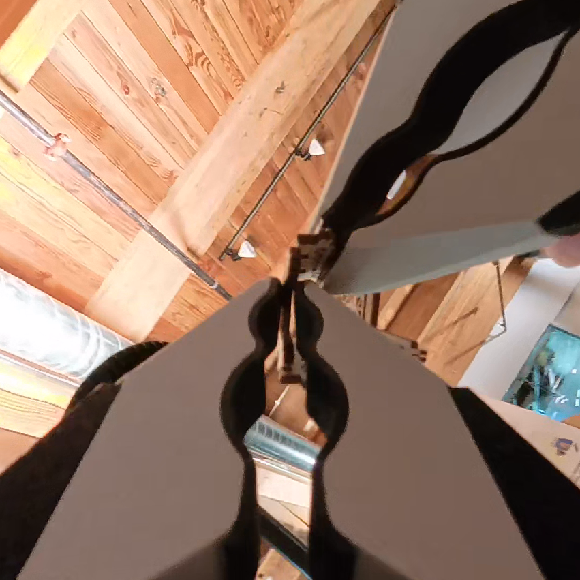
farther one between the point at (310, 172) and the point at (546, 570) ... the point at (310, 172)
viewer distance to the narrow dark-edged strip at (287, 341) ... 5.3 in
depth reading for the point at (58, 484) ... 2.9 in
